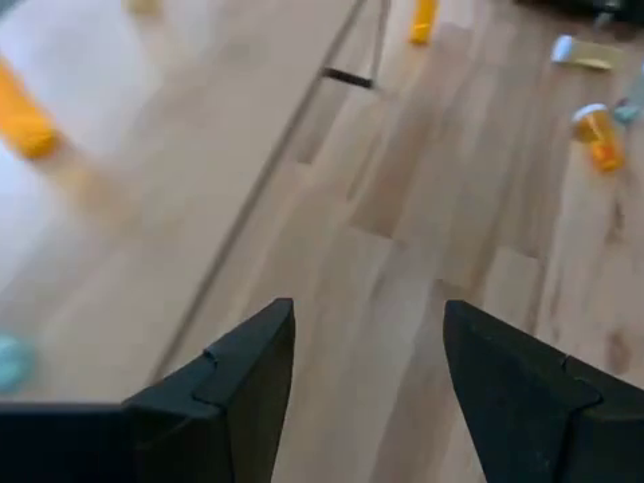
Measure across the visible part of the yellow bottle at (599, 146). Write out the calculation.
True size: about 6.6 cm
Endpoints: (585, 106), (608, 171)
Size in the image = sqrt((608 - 585)^2 + (171 - 106)^2) = 69 px
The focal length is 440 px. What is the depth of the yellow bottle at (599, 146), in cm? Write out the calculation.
Depth = focal length * true size / size in the image = 440 * 6.6 / 69 = 42.1 cm
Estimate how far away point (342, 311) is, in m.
0.340
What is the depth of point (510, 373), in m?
0.076
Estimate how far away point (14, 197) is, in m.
0.207
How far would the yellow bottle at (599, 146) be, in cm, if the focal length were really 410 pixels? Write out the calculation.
Depth = focal length * true size / size in the image = 410 * 6.6 / 69 = 39.2 cm
